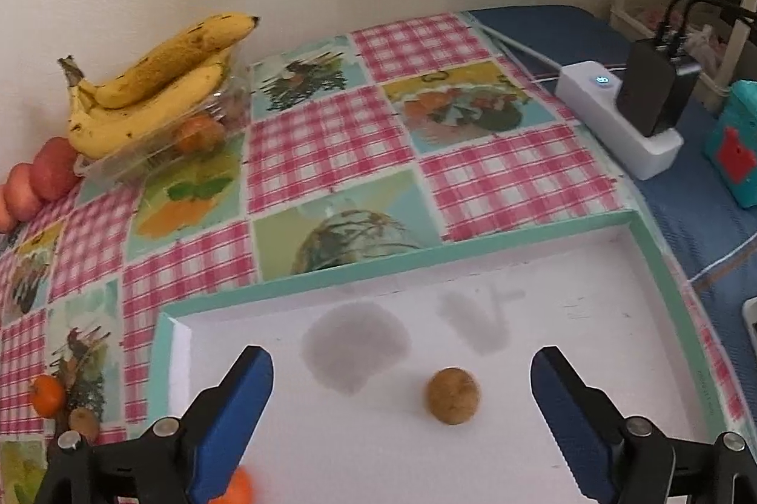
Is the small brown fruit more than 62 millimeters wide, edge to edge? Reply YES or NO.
NO

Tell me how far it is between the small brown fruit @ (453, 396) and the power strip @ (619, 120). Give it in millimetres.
230 millimeters

